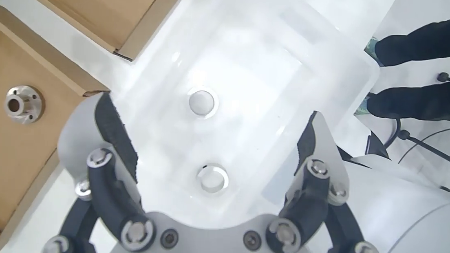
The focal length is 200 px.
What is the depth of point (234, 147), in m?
0.302
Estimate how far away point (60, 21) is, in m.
0.270
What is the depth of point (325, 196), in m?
0.073
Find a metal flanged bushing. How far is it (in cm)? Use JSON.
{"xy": [23, 101], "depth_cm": 25.2}
